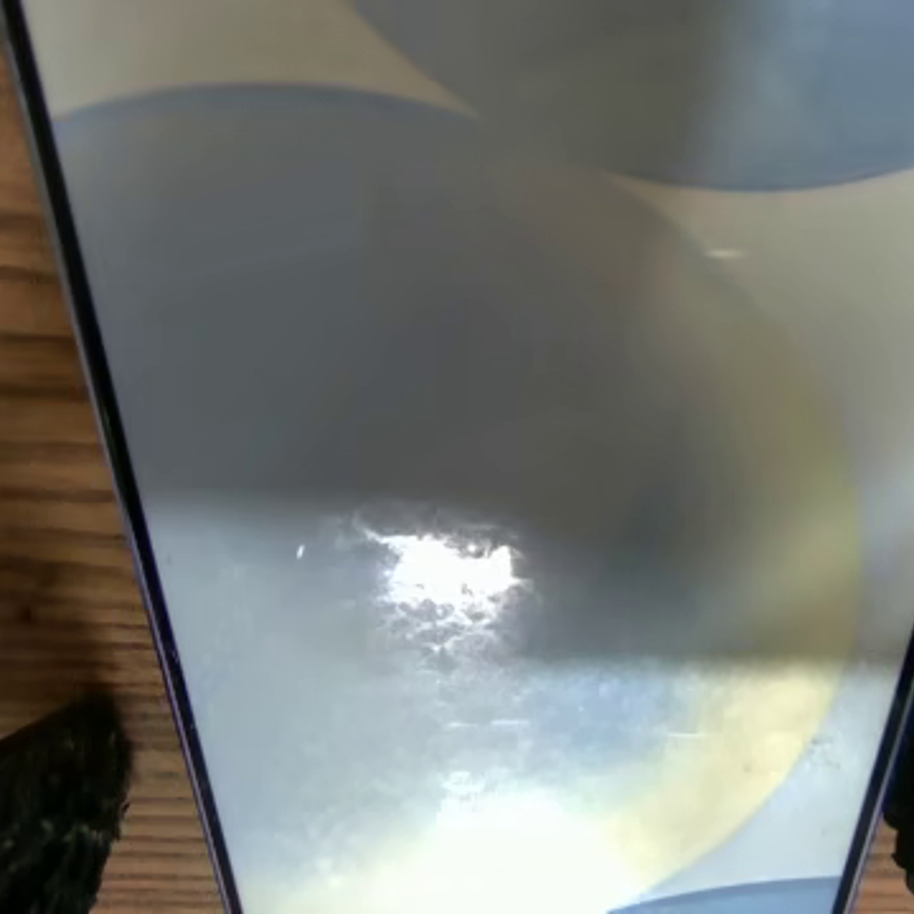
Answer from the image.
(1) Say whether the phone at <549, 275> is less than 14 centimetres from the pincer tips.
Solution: Yes
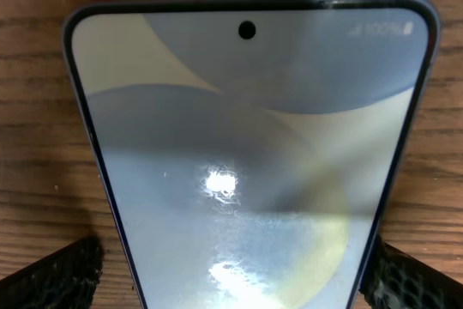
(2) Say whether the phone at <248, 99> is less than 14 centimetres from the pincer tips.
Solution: Yes
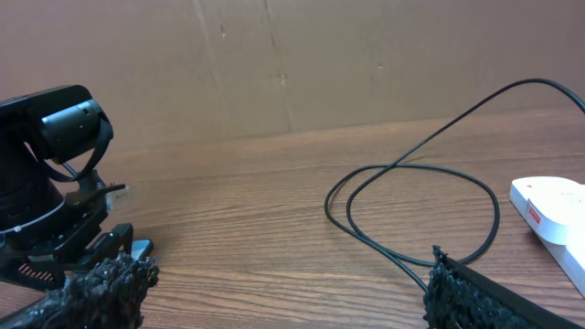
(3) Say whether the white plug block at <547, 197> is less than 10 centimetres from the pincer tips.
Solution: No
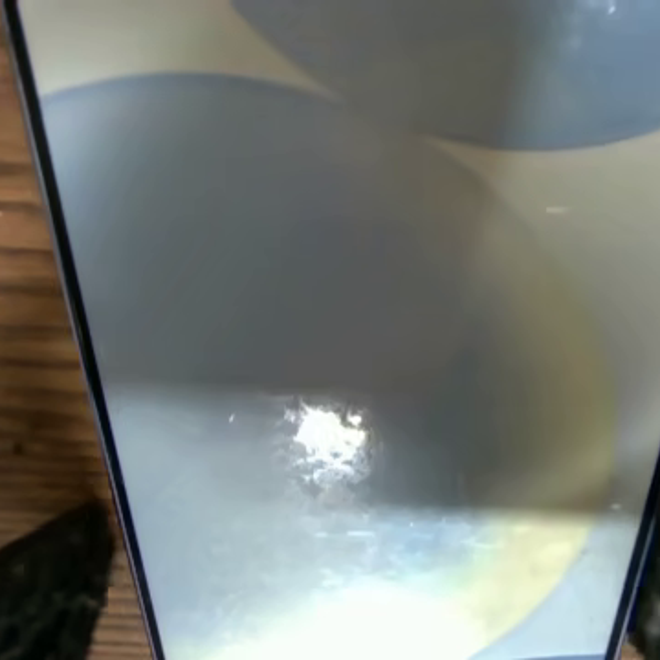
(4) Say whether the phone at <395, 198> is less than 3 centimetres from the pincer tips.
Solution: No
